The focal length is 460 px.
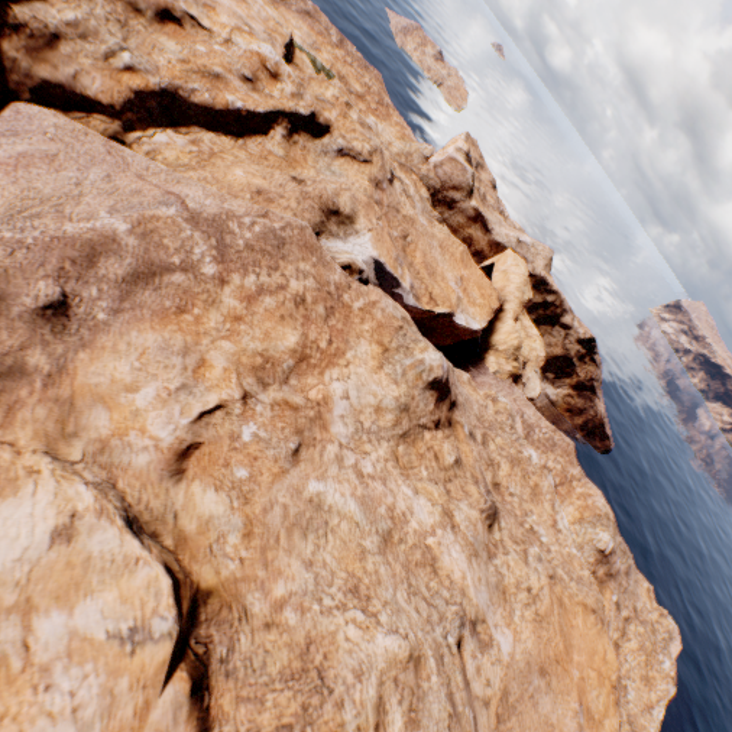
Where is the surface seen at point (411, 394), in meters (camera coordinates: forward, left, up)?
(26.51, -2.69, -1.60)

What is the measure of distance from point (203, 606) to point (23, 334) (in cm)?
997

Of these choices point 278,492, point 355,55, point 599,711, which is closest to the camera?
point 278,492

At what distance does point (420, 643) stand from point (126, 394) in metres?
13.9

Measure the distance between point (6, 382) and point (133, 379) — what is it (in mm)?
3623

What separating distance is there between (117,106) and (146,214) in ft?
34.9

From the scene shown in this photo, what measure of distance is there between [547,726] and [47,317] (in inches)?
1073

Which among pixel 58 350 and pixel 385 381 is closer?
pixel 58 350

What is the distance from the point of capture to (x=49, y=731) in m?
10.6

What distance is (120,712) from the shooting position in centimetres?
1151

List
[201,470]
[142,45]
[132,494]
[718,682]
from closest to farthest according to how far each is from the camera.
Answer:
[132,494]
[201,470]
[142,45]
[718,682]

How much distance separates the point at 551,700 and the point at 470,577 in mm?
7314

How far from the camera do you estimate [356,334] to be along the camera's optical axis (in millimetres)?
26460

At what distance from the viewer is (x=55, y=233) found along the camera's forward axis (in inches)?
641

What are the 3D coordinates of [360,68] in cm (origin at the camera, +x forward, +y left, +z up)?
(5830, 48, 3752)

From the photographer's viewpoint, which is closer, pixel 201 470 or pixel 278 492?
pixel 201 470

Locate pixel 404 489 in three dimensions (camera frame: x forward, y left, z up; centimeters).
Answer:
(2341, -200, -624)

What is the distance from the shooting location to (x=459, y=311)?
41927mm

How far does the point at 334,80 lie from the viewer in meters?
51.8

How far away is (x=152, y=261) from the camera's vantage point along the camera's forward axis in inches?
720

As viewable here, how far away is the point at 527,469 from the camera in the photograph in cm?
3422

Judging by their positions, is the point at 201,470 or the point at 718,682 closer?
the point at 201,470

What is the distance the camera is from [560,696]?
2269cm
